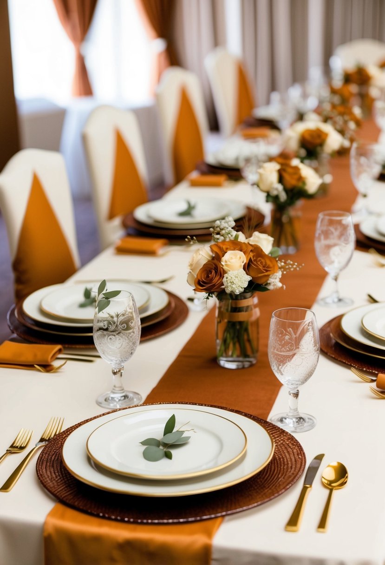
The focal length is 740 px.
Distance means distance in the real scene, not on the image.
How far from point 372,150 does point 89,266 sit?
1.02 m

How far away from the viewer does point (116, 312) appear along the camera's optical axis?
1230 mm

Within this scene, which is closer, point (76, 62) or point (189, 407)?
point (189, 407)

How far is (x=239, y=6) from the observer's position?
8.27m

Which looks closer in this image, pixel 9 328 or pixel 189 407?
pixel 189 407

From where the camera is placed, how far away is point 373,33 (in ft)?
27.1

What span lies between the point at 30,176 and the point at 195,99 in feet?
6.99

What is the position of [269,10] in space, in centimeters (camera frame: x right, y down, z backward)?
(86, -306, -831)

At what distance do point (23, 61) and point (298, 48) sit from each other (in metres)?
3.35

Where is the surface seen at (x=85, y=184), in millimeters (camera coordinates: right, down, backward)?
(-892, -820, -6152)

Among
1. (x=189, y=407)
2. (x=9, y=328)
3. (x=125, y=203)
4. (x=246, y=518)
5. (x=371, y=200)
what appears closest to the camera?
(x=246, y=518)

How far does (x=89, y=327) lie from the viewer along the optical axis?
5.14ft

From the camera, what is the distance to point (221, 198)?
8.94ft

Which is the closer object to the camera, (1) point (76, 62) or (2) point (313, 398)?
(2) point (313, 398)

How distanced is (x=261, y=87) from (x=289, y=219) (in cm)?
684

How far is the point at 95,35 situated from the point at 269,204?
535 centimetres

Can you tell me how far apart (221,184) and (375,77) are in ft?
6.63

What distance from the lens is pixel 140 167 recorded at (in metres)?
3.33

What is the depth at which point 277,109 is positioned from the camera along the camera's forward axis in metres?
3.97

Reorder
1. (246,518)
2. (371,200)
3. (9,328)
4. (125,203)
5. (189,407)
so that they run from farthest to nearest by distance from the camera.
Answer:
1. (125,203)
2. (371,200)
3. (9,328)
4. (189,407)
5. (246,518)

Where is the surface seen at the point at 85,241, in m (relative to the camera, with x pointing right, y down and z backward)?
(-0.74, -0.28, -5.07)

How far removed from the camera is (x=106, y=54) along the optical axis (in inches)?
301

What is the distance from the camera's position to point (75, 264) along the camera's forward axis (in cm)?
259
